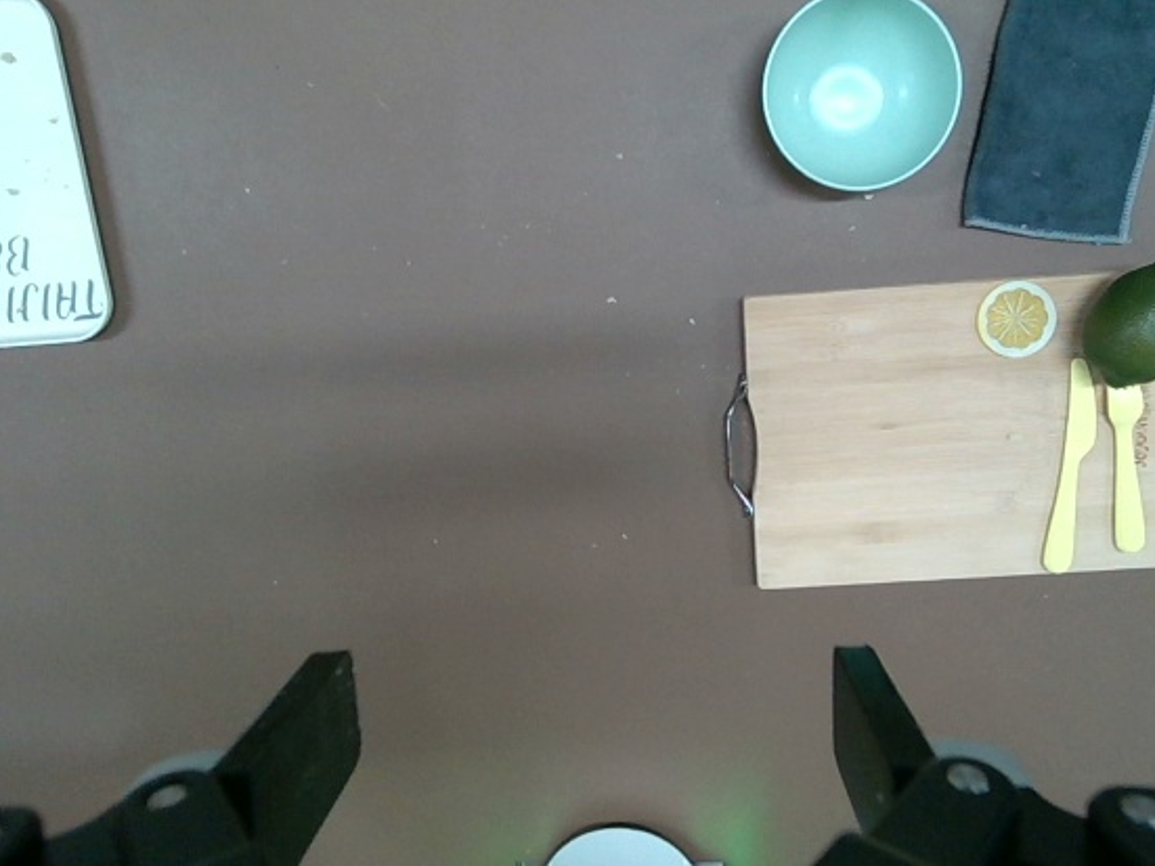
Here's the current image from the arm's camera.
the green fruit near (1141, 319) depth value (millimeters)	547
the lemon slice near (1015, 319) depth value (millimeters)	610
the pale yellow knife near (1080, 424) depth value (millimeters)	623
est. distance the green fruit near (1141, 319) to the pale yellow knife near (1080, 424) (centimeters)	10.8
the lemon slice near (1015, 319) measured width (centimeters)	5.8
